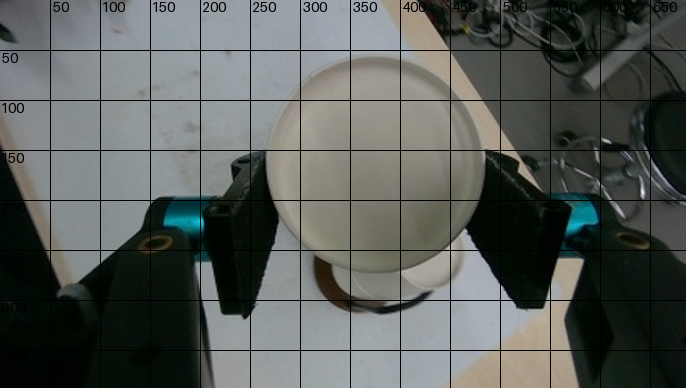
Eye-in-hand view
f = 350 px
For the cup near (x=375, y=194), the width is 5.9cm.
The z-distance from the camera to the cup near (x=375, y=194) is 9.9cm.
